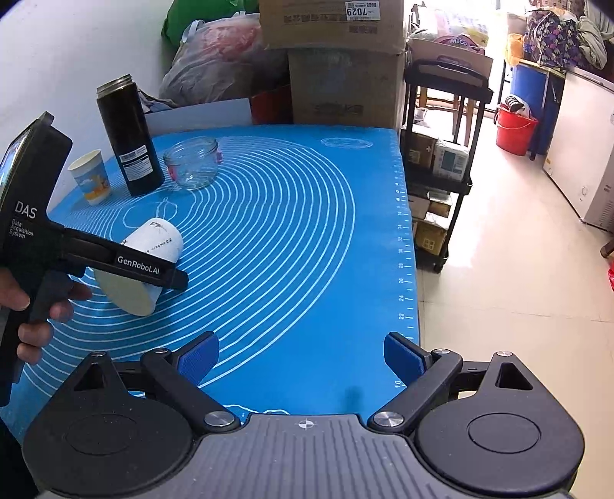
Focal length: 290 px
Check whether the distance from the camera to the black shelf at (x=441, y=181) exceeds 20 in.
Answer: Yep.
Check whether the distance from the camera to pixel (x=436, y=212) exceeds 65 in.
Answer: Nope.
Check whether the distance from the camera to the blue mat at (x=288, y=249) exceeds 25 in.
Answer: Nope.
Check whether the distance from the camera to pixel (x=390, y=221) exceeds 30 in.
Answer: Nope.
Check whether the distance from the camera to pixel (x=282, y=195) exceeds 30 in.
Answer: Nope.
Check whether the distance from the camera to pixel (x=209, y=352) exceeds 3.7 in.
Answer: Yep.
